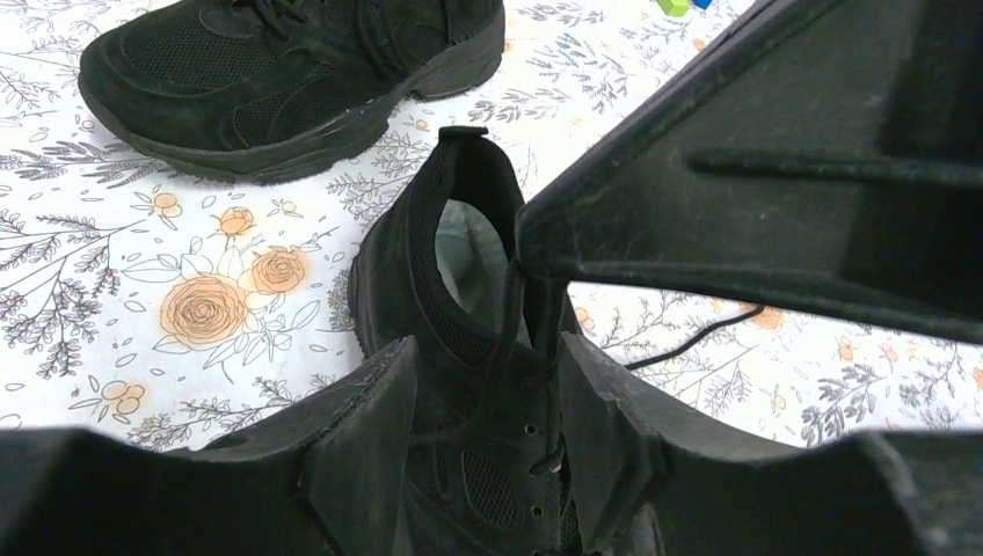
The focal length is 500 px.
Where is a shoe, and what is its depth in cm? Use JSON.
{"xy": [250, 89], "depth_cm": 25.7}
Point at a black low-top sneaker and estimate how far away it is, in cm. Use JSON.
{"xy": [486, 489], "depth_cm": 17.8}
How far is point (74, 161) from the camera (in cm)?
26.9
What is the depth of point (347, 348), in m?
0.264
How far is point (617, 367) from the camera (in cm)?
11.3
